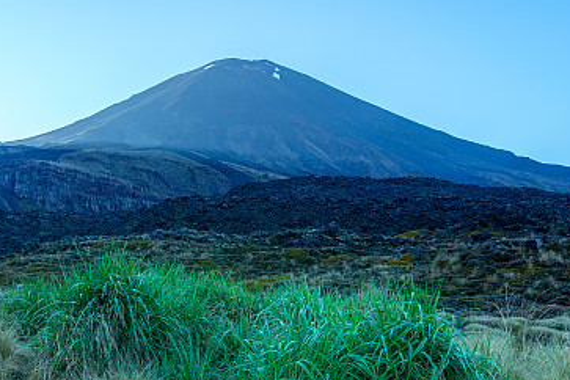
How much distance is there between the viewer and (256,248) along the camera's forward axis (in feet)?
78.0

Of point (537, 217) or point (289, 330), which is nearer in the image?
point (289, 330)

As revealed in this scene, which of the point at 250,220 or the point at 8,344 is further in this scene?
the point at 250,220

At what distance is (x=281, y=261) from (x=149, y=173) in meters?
56.0

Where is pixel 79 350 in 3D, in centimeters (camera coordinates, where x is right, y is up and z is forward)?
(-189, -148, 451)

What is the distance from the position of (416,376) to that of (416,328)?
0.37m

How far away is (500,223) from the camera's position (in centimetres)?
2780

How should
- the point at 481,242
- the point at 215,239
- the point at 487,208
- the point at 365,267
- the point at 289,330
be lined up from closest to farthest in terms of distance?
the point at 289,330 < the point at 365,267 < the point at 481,242 < the point at 215,239 < the point at 487,208

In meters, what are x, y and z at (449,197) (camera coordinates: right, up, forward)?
(11.43, -0.86, 42.94)

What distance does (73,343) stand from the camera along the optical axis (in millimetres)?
4532

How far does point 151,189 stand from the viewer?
67.5m

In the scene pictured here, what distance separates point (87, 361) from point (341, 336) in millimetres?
2179

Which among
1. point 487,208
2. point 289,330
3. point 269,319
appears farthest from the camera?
point 487,208

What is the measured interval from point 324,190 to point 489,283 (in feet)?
117

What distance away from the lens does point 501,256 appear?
17.8 m

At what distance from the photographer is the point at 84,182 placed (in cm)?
6091

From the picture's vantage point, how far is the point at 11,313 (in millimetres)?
5549

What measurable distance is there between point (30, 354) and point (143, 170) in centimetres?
7034

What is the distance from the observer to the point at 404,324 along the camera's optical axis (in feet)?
13.5

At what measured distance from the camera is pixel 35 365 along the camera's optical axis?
429 centimetres

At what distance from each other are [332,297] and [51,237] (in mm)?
34650

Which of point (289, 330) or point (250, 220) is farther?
point (250, 220)

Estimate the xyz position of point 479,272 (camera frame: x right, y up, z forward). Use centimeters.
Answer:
(486, -227, 1526)
